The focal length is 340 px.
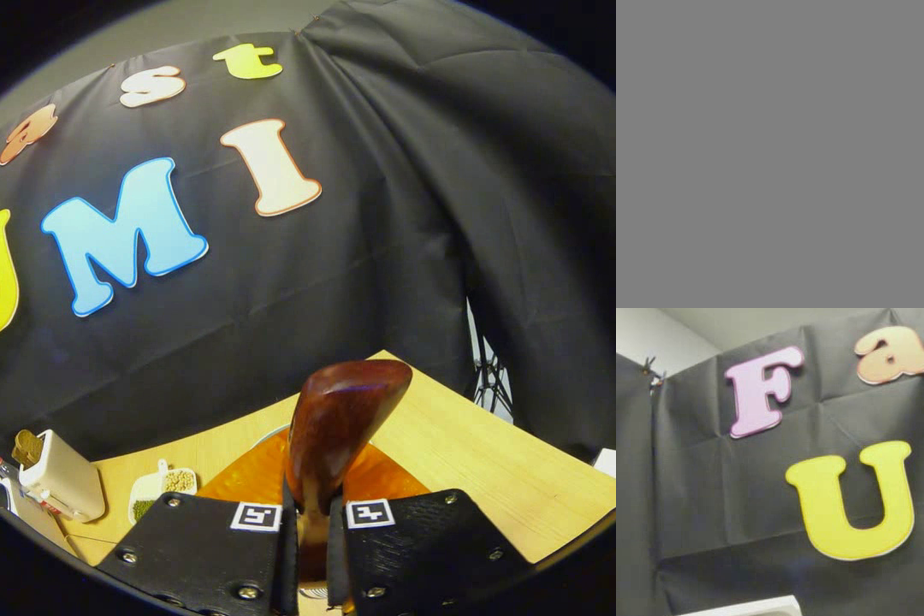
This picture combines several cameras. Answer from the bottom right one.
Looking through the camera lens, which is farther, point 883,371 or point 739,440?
point 739,440

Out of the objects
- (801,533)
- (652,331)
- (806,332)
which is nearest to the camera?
(801,533)

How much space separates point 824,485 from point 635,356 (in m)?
2.00

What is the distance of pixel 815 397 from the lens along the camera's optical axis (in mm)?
1081

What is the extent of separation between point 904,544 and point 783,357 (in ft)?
2.82

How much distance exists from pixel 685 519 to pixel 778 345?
2.654ft

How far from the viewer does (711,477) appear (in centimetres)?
113.5

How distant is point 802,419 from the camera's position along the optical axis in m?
1.07

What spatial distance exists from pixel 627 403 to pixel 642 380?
0.631 feet

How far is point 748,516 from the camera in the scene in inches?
40.27

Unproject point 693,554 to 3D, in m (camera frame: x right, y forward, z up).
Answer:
(-0.268, 1.062, -0.335)

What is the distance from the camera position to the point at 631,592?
95.3cm

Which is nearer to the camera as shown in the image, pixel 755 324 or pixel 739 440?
pixel 739 440

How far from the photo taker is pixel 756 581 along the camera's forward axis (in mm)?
949

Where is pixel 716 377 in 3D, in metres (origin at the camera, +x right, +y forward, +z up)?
(-0.229, 1.317, 0.390)

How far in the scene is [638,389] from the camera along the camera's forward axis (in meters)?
1.40

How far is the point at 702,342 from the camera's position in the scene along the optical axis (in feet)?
10.12

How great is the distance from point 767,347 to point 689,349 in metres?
1.87

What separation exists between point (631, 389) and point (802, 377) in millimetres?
751

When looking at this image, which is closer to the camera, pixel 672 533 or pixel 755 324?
pixel 672 533

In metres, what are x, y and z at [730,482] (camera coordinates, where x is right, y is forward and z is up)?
(-0.130, 1.095, -0.072)

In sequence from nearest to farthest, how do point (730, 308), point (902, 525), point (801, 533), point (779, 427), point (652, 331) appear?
1. point (902, 525)
2. point (801, 533)
3. point (779, 427)
4. point (652, 331)
5. point (730, 308)

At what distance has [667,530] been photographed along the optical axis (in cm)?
113.3
